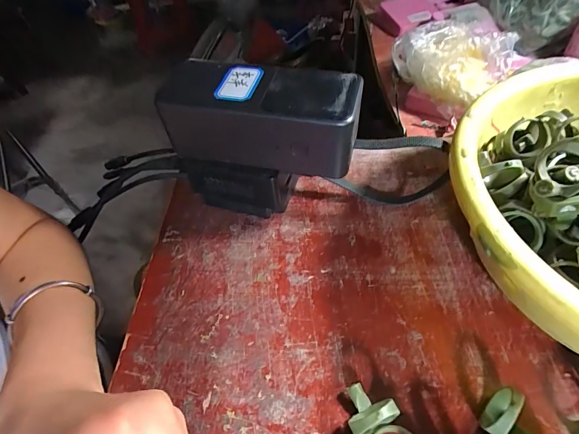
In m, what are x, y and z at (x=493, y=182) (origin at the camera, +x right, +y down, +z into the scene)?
(0.128, -0.022, 0.217)

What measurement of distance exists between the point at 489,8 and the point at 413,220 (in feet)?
1.19

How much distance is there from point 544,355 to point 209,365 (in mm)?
200

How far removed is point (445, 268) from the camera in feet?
0.79

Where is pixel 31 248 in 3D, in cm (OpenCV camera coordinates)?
(-19.8, 2.4, 25.9)

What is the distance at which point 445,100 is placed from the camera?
0.35 metres

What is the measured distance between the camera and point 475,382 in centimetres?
19.7

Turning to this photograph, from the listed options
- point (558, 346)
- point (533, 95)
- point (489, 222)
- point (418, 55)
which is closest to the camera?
point (489, 222)

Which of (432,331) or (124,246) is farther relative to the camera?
(124,246)

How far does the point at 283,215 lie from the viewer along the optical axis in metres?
0.28

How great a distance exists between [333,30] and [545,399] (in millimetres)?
1870

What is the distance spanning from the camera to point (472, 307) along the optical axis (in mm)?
224

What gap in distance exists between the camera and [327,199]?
286mm

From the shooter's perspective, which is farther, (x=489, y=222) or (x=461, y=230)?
(x=461, y=230)

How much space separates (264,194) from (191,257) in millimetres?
74

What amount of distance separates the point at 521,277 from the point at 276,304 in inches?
5.54

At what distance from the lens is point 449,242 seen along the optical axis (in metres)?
0.26

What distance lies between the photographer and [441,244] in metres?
0.26

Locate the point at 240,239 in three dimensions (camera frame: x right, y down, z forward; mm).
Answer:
(-39, 18, 268)

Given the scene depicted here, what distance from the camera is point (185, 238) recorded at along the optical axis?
10.71 inches

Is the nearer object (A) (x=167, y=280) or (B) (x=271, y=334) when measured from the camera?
(B) (x=271, y=334)

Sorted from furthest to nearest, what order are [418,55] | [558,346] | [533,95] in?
1. [418,55]
2. [533,95]
3. [558,346]

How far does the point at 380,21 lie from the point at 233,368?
20.60 inches
